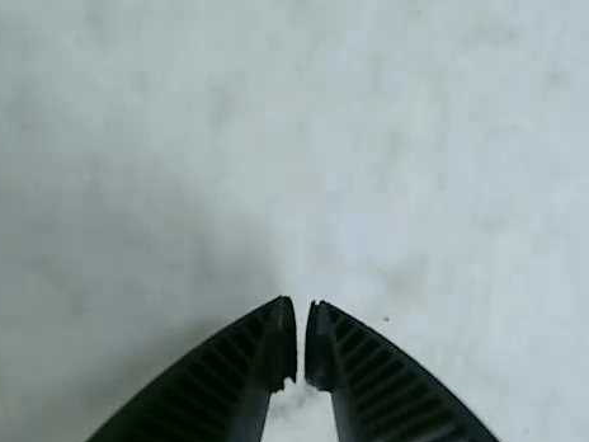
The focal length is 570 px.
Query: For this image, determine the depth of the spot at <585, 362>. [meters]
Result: 0.156
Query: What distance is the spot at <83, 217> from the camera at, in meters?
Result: 0.124
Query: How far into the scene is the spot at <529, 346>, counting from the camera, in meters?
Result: 0.151
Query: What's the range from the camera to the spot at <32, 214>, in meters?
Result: 0.121
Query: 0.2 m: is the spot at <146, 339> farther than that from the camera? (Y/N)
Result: N
